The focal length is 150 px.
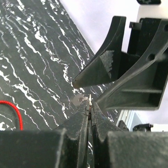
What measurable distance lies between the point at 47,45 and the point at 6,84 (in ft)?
0.66

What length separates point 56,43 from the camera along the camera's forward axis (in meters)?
0.53

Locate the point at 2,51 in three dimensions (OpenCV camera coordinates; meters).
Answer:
(-0.198, -0.080, 0.376)

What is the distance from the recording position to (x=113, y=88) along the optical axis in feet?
0.52

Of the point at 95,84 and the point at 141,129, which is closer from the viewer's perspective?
the point at 95,84

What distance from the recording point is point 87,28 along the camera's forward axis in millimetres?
694

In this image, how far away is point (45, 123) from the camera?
38.9 centimetres

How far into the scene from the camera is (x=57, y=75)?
479 mm

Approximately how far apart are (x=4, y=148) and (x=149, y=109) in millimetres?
174

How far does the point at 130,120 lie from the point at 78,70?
36.6cm

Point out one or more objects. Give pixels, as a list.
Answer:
- small silver key ring (84, 100)

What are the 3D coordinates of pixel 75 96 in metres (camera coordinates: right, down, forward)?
(-0.029, 0.042, 0.502)

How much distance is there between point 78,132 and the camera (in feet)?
0.23

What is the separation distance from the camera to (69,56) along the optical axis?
55.8 cm

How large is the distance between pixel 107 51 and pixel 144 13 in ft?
0.23

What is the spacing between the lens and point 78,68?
570 millimetres

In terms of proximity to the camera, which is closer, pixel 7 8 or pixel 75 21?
pixel 7 8

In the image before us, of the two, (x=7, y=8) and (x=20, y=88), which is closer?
(x=20, y=88)
